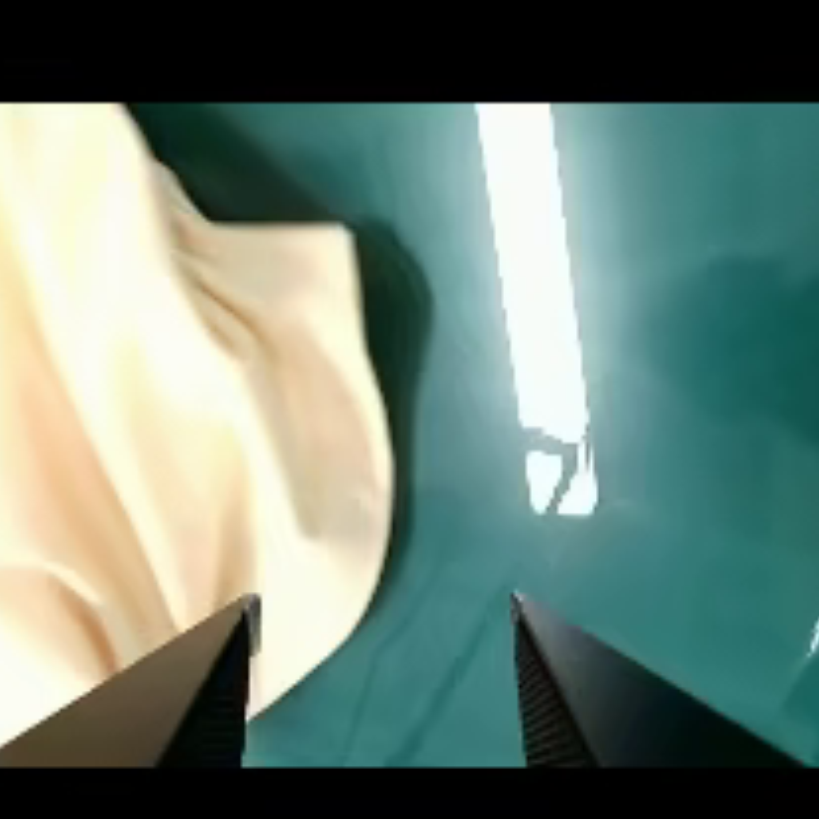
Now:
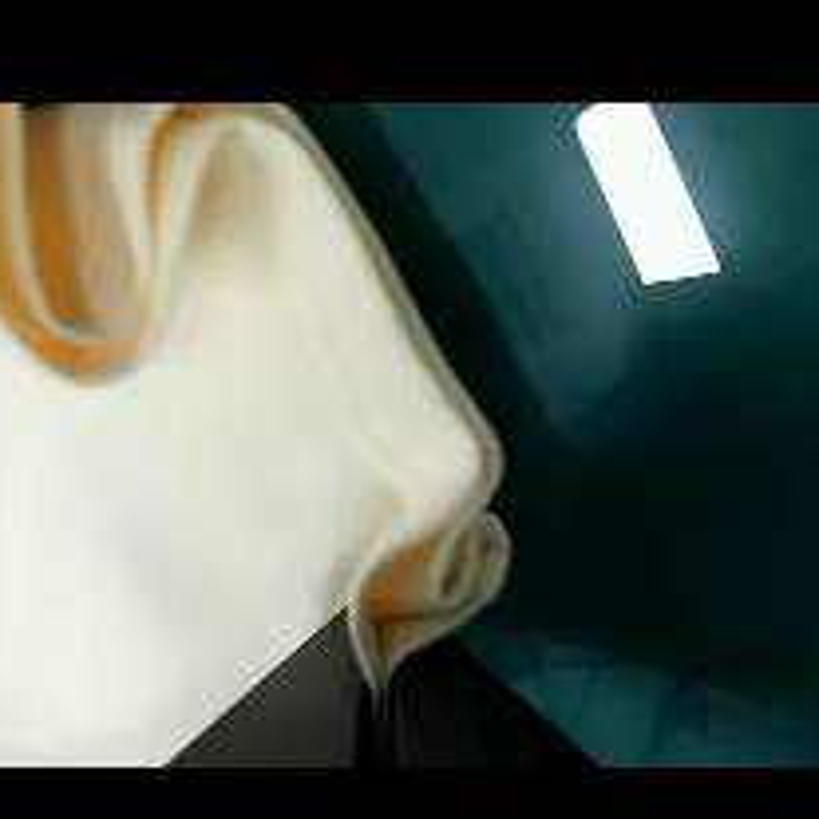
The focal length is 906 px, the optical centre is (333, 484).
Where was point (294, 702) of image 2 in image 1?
on the gripper
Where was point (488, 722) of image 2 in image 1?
on the gripper
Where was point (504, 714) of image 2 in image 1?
on the gripper
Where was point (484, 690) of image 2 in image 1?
on the gripper
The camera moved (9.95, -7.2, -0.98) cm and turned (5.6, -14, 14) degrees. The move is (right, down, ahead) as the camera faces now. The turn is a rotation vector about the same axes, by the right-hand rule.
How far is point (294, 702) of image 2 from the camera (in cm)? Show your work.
Same point in image 1: it moves with the camera, so can't triangulate
Estimated depth ≈ 12.0 cm
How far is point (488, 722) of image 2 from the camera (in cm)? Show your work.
Same point in image 1: it moves with the camera, so can't triangulate
Estimated depth ≈ 11.3 cm
